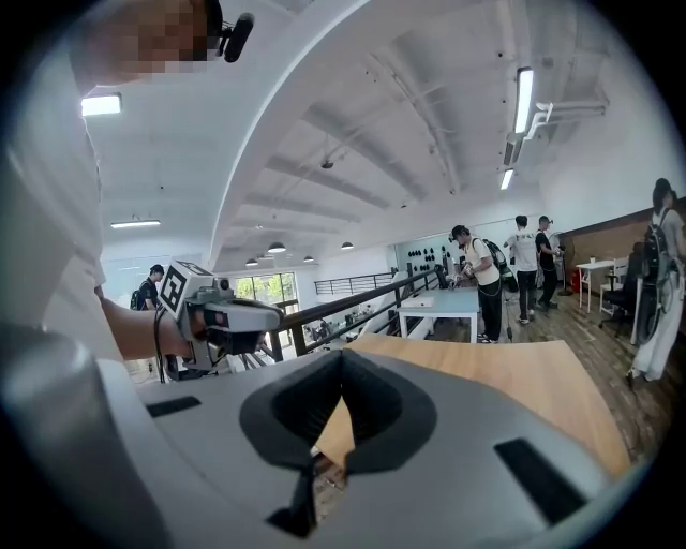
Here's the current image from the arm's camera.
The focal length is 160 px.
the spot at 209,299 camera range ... 0.19 m.
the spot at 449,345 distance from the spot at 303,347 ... 0.84 m.
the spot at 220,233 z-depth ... 2.33 m.
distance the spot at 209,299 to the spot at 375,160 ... 3.96 m.
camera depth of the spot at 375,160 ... 3.14 m.
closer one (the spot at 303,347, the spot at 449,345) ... The spot at 449,345.
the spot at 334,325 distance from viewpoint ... 9.35 m.
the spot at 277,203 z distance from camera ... 4.36 m.
